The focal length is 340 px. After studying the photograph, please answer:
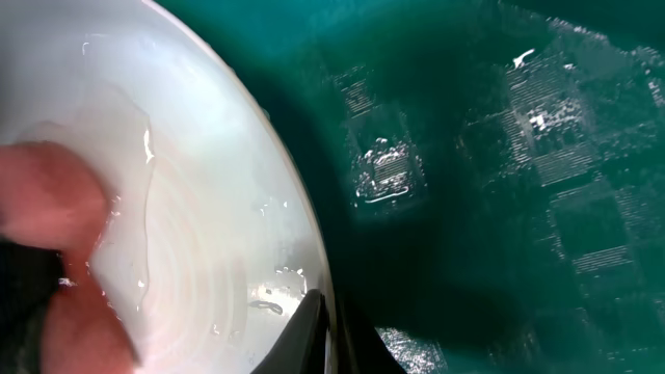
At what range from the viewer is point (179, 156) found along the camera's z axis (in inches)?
4.16

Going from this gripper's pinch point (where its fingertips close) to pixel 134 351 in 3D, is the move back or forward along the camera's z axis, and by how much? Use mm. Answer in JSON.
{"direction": "forward", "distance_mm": 34}

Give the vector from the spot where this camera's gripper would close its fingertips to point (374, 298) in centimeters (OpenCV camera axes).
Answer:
(1.3, -0.3, 0.0)

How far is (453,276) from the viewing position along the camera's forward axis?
0.087m

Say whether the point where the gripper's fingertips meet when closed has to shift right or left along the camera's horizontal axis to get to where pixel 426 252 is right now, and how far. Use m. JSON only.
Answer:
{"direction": "right", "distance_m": 0.026}

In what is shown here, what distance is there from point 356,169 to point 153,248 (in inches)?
3.08

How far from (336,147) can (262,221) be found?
0.031 m

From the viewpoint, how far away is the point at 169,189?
0.360 ft

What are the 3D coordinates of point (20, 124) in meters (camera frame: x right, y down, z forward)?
(-0.118, -0.023, 0.127)

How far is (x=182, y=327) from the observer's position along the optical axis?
0.118 m

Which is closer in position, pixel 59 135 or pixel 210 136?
pixel 210 136

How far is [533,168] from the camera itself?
7.7 cm

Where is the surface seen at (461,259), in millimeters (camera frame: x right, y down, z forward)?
(34, 19, 86)

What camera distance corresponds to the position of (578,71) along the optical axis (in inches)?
2.79

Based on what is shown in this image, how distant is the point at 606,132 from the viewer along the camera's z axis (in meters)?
0.072

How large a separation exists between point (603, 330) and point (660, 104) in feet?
0.171

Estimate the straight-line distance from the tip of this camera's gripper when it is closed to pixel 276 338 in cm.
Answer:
2.2

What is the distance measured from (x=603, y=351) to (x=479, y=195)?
0.047 meters

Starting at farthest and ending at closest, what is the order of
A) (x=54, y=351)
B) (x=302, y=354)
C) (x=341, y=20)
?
1. (x=54, y=351)
2. (x=341, y=20)
3. (x=302, y=354)

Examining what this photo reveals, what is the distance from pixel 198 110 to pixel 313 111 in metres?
0.035

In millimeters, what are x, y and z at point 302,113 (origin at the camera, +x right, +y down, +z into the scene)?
(-7, -19, 91)

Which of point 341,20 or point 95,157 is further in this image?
point 95,157

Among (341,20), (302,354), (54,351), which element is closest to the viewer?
(302,354)

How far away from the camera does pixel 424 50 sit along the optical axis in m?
0.079

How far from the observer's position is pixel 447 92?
0.080 meters

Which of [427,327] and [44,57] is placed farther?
[44,57]

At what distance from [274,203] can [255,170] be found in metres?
0.011
